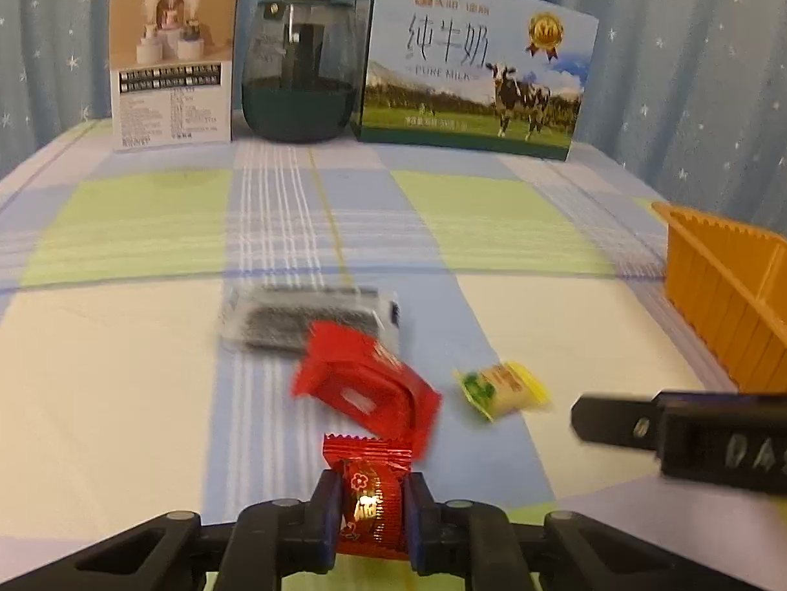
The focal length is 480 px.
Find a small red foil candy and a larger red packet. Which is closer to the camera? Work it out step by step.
Small red foil candy: at (371, 467), depth ≈ 15.5 cm
Larger red packet: at (346, 368), depth ≈ 19.9 cm
Compare the depths: 15.5 < 19.9
Closer: small red foil candy
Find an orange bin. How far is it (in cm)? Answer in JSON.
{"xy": [769, 315], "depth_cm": 21.6}
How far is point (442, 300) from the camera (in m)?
0.290
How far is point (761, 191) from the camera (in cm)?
71.8
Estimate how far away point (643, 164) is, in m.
0.708
